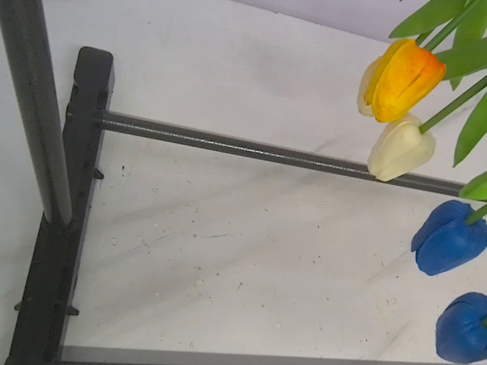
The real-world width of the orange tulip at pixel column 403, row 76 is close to 3.3 centimetres.
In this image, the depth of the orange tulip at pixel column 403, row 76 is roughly 24.2 centimetres.
